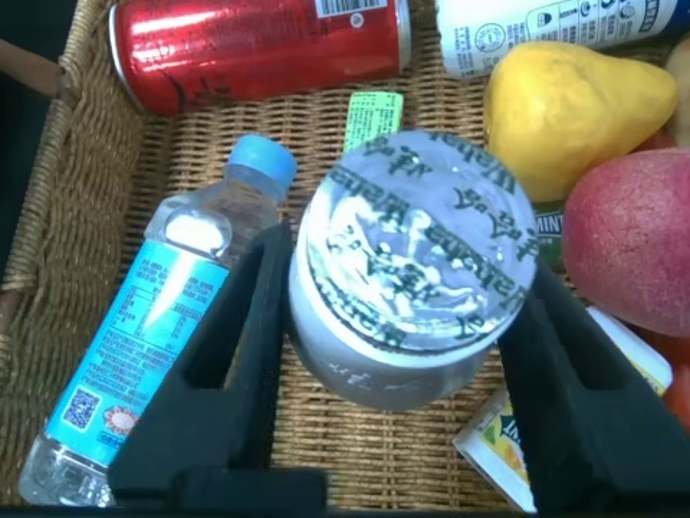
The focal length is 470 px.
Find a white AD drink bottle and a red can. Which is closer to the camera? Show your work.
White AD drink bottle: pixel (410, 266), depth ~ 8.6 cm
Red can: pixel (262, 52), depth ~ 23.6 cm
Compare the depths: 8.6 < 23.6
Closer: white AD drink bottle
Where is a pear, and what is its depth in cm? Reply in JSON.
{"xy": [571, 117], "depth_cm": 19.3}
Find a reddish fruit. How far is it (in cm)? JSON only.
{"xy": [677, 236], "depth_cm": 15.2}
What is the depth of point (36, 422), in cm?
19.4
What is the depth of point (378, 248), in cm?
8.7
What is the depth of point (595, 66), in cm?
19.9
